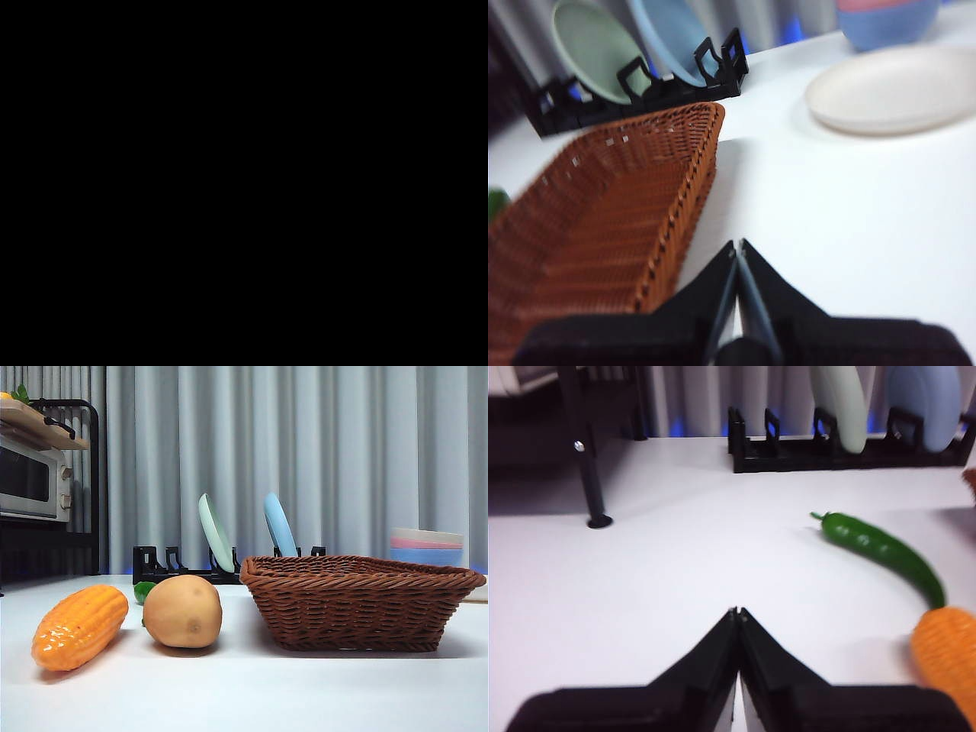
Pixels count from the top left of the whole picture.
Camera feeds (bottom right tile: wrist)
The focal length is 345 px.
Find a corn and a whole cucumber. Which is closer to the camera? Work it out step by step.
Corn: at (950, 661), depth: about 19.9 cm
Whole cucumber: at (883, 554), depth: about 33.4 cm
Comparison: 19.9 < 33.4
Answer: corn
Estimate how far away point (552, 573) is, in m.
0.33
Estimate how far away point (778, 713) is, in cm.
6.5
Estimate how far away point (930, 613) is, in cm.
22.7
